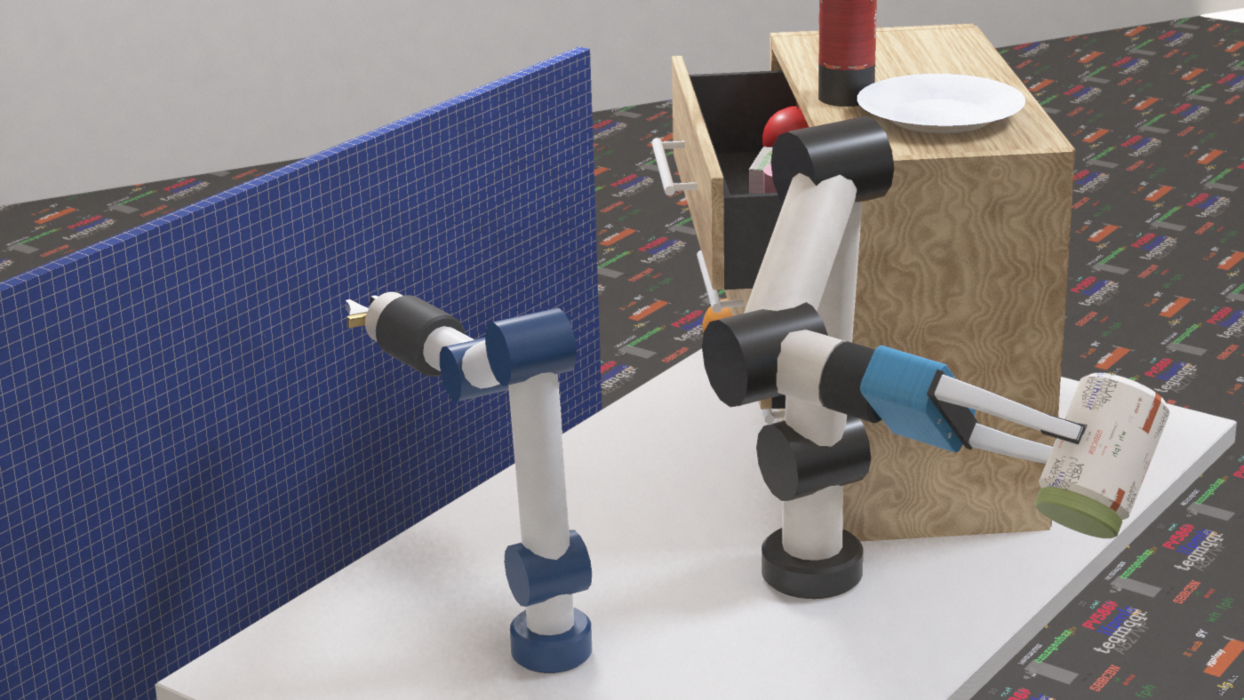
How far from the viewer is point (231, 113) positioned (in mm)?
5850

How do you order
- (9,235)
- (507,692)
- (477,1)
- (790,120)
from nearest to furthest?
(507,692), (790,120), (9,235), (477,1)

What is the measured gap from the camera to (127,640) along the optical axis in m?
2.512

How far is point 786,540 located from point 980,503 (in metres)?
0.229

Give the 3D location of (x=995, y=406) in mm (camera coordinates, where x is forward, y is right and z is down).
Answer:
(1789, 303, 46)

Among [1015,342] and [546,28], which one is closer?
[1015,342]

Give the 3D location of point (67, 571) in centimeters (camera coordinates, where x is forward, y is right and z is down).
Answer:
(241.3, -60.7, 24.3)

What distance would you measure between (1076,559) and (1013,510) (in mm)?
87

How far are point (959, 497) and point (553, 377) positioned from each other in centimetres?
52.8

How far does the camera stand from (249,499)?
8.613 ft

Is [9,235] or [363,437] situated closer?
[363,437]

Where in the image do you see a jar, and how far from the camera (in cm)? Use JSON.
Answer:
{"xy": [1103, 456], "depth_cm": 176.1}

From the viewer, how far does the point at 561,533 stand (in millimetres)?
2084

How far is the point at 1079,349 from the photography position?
15.466 ft

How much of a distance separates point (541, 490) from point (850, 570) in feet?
1.194

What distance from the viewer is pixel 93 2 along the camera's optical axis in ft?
18.359

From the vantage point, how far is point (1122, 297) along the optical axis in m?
4.965

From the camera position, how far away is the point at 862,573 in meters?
2.263
